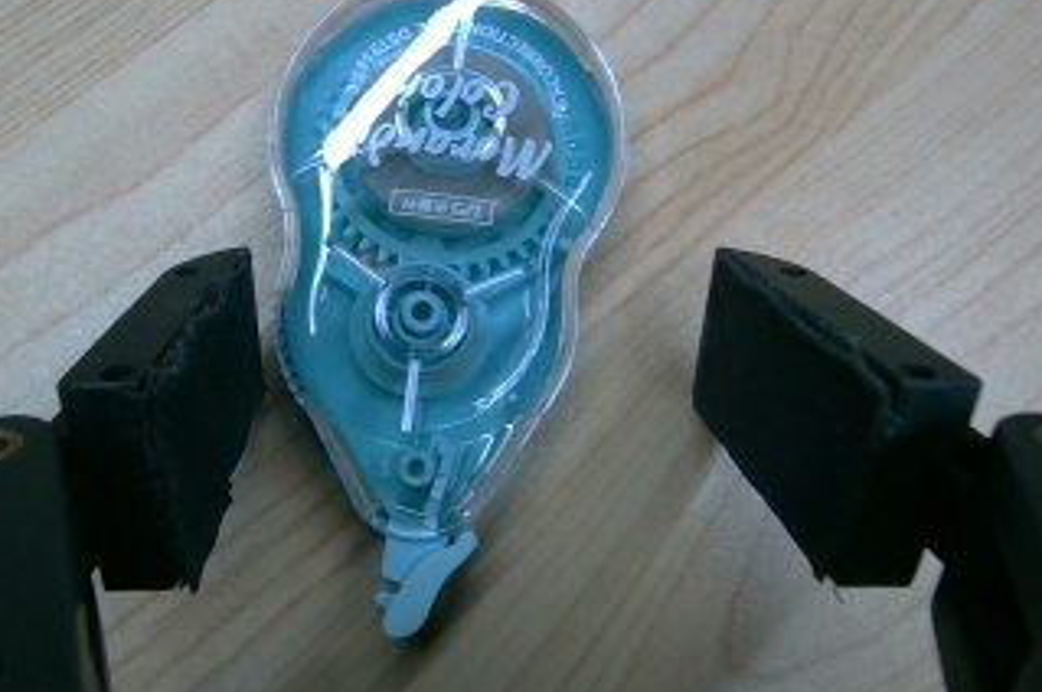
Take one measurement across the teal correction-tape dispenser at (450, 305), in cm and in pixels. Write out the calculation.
Actual span ≈ 3.7 cm
Endpoints: (279, 305), (576, 305)
Apparent span = 576 − 279 = 297 px
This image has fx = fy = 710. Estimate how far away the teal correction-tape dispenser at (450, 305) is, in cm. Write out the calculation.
Distance = focal length × actual span ÷ apparent span = 710 × 3.7 ÷ 297 = 8.8 cm
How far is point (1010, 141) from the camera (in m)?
0.12
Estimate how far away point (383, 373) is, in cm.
9.3
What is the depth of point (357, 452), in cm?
9.2
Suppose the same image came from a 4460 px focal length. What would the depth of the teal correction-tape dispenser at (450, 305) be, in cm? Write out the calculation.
Distance = focal length × actual span ÷ apparent span = 4460 × 3.7 ÷ 297 = 55.6 cm
